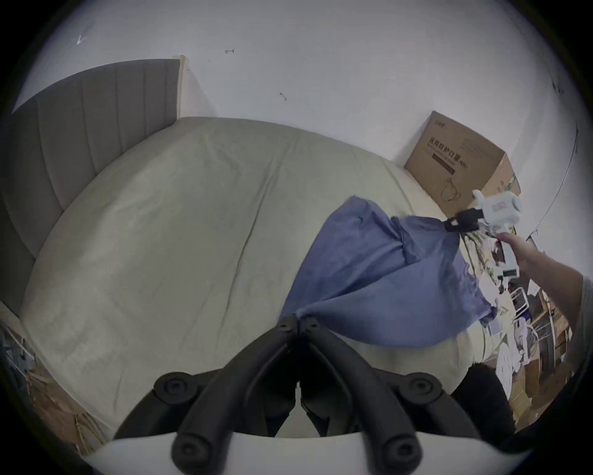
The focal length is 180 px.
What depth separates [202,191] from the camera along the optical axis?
0.330m

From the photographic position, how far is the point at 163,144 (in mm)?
447

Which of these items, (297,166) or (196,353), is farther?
(297,166)

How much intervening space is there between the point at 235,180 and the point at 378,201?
1.386 ft

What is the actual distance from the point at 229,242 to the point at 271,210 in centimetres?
11.4

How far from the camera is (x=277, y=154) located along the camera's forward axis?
534mm

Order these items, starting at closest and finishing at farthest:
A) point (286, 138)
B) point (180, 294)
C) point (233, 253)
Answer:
point (180, 294), point (233, 253), point (286, 138)

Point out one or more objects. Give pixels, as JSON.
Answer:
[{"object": "grey padded headboard", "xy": [80, 129]}]

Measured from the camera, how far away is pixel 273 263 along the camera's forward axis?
0.264m

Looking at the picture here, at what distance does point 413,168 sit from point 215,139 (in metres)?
1.178

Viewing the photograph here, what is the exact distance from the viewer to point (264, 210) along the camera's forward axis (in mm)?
337

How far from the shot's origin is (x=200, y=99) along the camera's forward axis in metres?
0.668

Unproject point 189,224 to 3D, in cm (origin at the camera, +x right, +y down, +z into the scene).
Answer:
(-18.6, -2.4, 26.7)

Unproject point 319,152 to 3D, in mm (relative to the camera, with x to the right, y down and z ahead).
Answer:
(94, -350, 657)

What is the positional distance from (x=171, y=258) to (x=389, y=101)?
1208mm

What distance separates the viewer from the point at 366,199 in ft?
1.502

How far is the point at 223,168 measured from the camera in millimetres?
405

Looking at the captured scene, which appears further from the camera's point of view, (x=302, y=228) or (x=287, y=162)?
(x=287, y=162)
